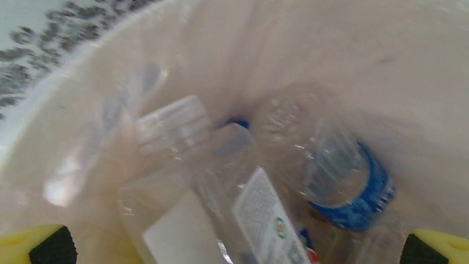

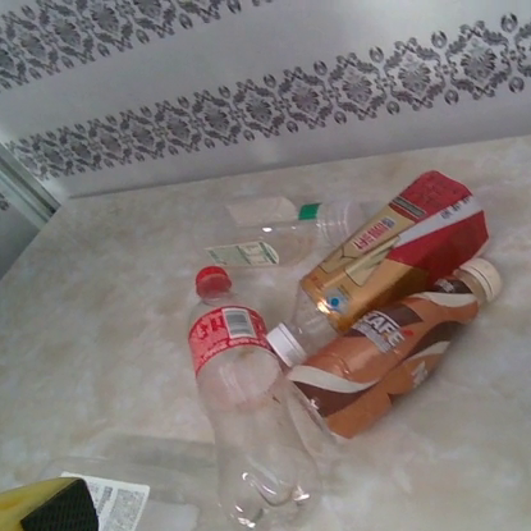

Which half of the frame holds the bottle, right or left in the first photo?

right

